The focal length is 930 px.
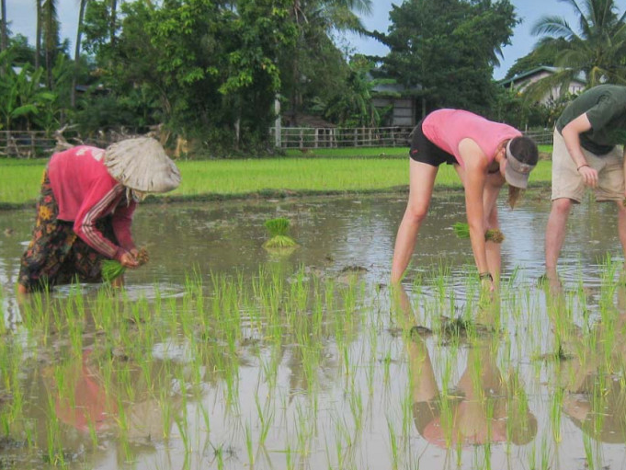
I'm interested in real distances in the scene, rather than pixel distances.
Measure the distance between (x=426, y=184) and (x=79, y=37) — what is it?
23632mm

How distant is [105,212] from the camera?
182 inches

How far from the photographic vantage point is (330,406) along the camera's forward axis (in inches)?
118

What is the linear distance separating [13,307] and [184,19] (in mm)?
18304

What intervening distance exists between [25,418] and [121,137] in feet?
6.85

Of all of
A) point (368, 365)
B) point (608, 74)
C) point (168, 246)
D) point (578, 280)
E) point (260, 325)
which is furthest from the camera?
point (608, 74)

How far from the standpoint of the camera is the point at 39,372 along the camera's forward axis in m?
3.49

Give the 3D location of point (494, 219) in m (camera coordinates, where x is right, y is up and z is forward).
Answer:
(0.99, 0.09, 5.04)

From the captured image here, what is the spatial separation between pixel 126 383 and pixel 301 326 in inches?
41.6

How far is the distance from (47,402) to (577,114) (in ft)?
11.0

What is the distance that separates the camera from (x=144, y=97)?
25685mm

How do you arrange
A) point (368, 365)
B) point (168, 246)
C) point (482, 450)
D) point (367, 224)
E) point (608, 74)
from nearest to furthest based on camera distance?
1. point (482, 450)
2. point (368, 365)
3. point (168, 246)
4. point (367, 224)
5. point (608, 74)

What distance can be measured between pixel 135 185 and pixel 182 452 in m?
2.05

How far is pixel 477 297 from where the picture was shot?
468 cm

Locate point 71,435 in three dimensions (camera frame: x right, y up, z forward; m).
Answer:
(-0.73, -0.60, 2.80)

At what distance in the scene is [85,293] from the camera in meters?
5.19

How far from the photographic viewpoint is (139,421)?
291 cm

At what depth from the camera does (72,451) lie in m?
2.67

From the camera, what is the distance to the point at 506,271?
5.60 meters

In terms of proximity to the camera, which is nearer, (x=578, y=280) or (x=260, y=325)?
(x=260, y=325)

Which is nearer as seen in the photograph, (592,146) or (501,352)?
(501,352)

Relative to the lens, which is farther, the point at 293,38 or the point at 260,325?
the point at 293,38

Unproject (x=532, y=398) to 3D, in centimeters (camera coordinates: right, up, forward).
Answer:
(72, -54, 301)
